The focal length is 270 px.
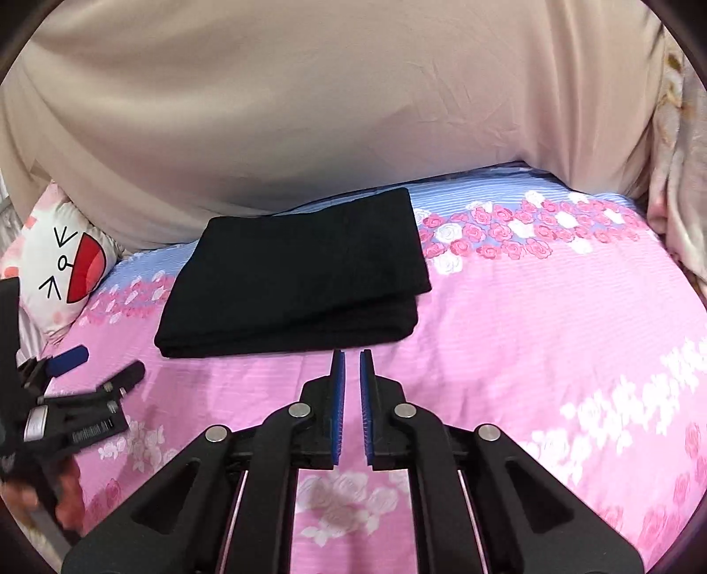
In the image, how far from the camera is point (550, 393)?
0.15m

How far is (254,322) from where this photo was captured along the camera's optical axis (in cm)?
21.2

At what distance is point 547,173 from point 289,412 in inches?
19.94

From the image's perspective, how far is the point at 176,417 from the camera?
0.659ft

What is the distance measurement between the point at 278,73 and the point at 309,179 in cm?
15.6

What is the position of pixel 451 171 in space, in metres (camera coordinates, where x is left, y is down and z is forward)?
(-0.138, -0.164, 0.342)

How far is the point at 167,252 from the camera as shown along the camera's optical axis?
1.617 ft

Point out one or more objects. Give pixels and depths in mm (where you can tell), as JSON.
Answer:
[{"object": "folded pants", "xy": [292, 273], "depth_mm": 239}, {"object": "beige cloth", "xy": [309, 110], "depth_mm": 245}, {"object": "cushion", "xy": [66, 265]}, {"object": "bedspread", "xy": [507, 335], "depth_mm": 201}]

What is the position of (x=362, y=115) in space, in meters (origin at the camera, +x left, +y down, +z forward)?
(-0.009, -0.189, 0.254)

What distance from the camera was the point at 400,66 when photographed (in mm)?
202

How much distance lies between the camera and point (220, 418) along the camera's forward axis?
19.8 centimetres

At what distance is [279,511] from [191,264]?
1.035 ft

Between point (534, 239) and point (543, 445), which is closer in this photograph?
point (543, 445)

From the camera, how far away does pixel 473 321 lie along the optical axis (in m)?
0.22

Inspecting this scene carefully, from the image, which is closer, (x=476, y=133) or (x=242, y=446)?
(x=242, y=446)

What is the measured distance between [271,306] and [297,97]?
21.7cm

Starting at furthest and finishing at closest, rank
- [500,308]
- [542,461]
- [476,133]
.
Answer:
[476,133], [500,308], [542,461]

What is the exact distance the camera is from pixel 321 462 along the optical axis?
67mm
